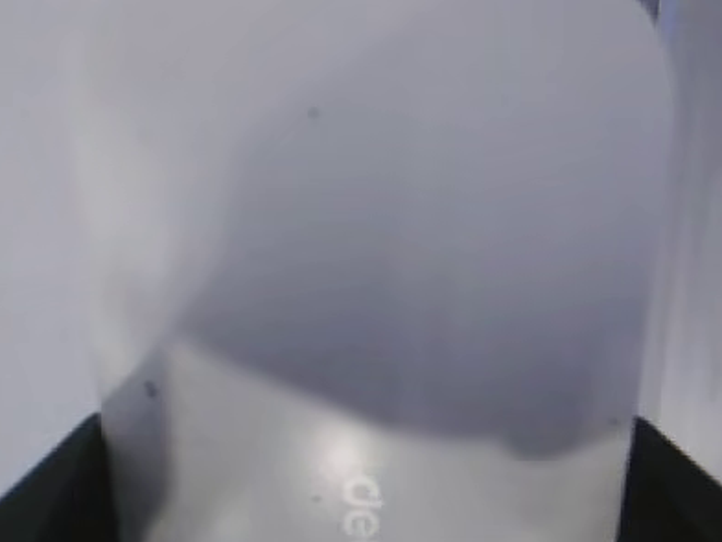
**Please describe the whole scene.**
A smooth, whitish-grey object fills most of the view, with shadows across it and a few small dark specks. Pale lettering is partly visible near the bottom, next to a bright reflection. Dark gripper parts show at the lower left and right, and the background is pale and blurry.

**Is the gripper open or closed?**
Open, with its fingers apart

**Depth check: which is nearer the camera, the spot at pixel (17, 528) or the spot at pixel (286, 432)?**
the spot at pixel (17, 528)

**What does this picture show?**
A blurry close-up of a smooth, pale grey-white object with rounded corners, with dark gripper parts at the lower left and right edges.

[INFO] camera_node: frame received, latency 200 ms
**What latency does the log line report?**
200 ms

